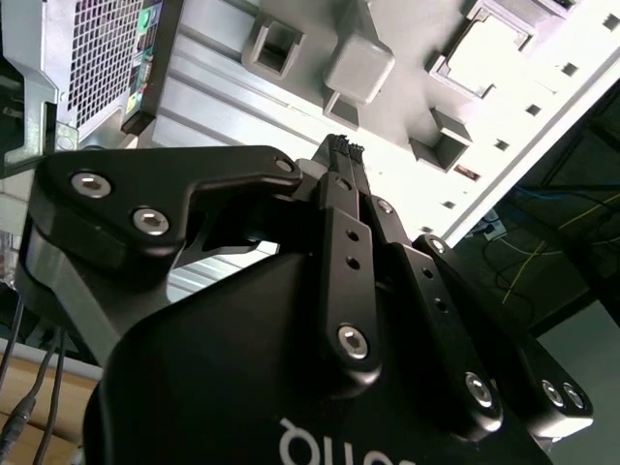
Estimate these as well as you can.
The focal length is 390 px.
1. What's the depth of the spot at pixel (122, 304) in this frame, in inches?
About 2.8 in.
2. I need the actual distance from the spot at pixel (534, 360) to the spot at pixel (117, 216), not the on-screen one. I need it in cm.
About 10.2 cm.
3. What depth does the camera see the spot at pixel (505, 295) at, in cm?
About 164.4 cm.
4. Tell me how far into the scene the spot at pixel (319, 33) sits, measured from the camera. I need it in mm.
About 312 mm.
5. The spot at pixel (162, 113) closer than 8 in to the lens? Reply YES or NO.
NO.
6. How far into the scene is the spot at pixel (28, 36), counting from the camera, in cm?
About 16.8 cm.
